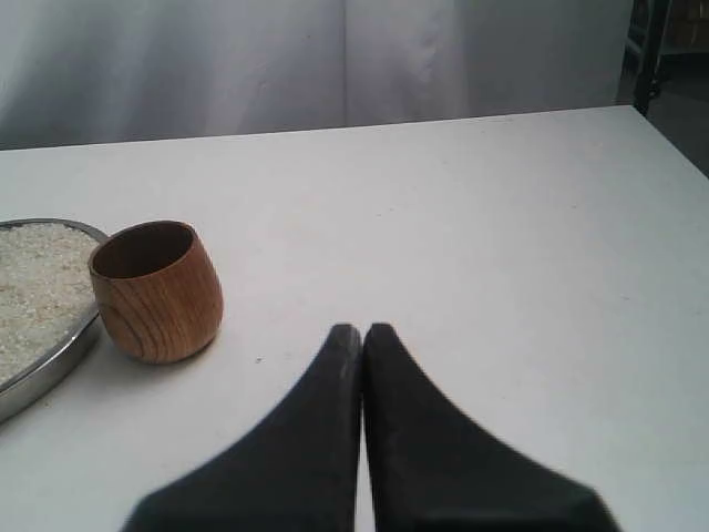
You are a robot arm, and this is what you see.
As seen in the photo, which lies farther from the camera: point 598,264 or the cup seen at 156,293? Point 598,264.
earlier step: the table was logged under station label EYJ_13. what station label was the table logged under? the table was logged under station label EYJ_13.
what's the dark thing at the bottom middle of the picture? the gripper's two fingers
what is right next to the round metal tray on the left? a brown wooden cup
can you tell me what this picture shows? a white table with a brown wooden cup beside a round metal tray of pale grains, seen from above a dark two-fingered gripper.
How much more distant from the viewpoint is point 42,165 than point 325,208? 13.1 cm.
